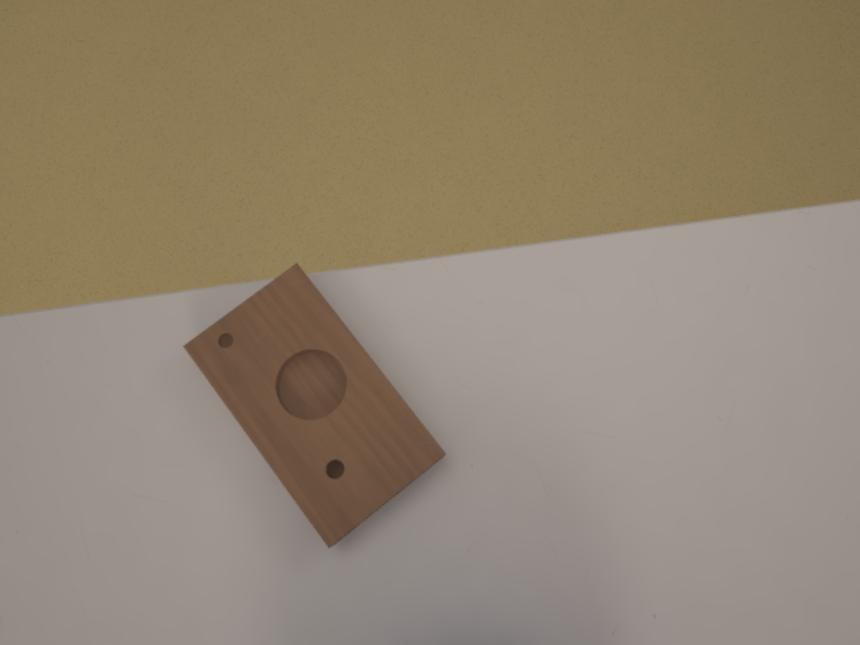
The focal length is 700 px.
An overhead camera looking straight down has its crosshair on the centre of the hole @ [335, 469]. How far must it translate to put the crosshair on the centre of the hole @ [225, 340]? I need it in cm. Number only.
11

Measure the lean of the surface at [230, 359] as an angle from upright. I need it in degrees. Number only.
90

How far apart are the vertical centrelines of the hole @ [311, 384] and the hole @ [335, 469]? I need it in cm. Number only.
5

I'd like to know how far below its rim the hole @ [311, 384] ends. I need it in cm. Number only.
1

